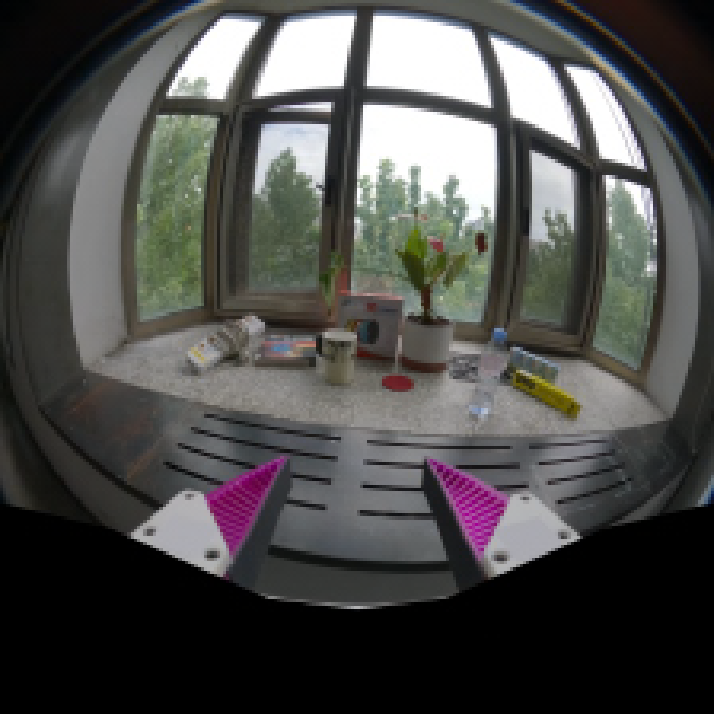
white pot pixel: (x=425, y=329)
depth to the stone windowsill @ (x=192, y=396): 624 millimetres
farther of the small grey cup and the spot at pixel (x=406, y=138): The spot at pixel (x=406, y=138)
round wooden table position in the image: Round wooden table not found
